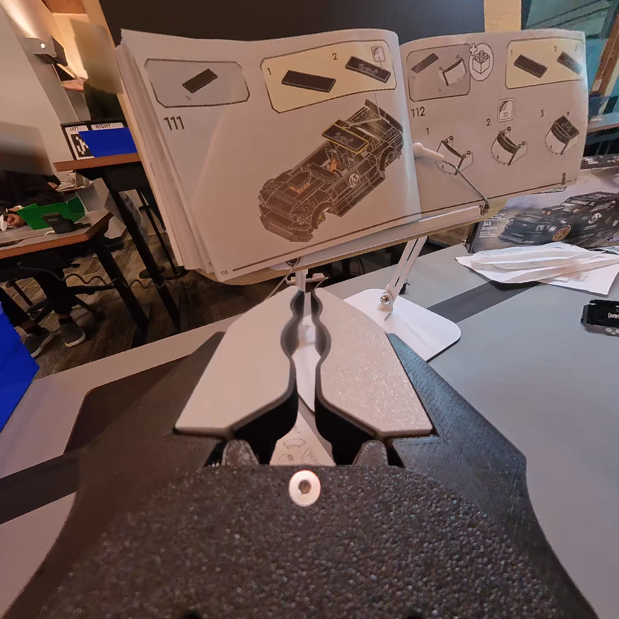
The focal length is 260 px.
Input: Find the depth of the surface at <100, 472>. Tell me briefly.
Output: 2 inches from the camera.
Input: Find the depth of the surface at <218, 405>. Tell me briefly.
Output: 3 inches from the camera.
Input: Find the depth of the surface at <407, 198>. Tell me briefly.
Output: 8 inches from the camera.
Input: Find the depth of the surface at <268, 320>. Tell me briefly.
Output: 4 inches from the camera.
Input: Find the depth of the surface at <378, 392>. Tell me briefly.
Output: 3 inches from the camera.
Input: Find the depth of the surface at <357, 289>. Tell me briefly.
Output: 18 inches from the camera.
